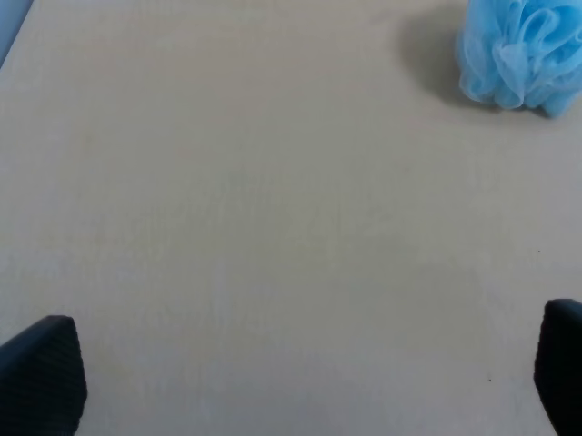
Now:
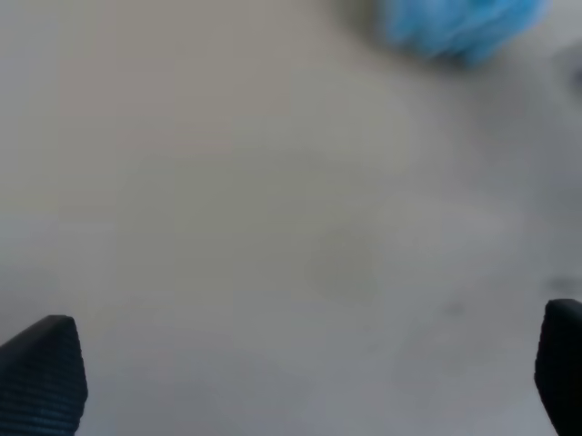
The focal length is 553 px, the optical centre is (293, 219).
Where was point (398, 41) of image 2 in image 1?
[478, 98]
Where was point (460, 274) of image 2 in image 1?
hidden
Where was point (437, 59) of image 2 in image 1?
[517, 114]
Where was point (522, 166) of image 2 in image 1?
out of view
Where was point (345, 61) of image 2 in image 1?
[426, 118]
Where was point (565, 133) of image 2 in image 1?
out of view
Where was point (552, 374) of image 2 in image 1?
on the gripper
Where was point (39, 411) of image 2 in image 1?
on the gripper
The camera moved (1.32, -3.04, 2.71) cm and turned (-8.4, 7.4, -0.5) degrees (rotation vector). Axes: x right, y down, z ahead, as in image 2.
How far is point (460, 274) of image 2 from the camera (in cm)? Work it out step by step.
Same point in image 1: hidden, so can't triangulate
Estimated depth ≈ 40.2 cm
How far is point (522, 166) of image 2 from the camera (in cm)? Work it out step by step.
Same point in image 1: out of view, so can't triangulate
Estimated depth ≈ 45.0 cm
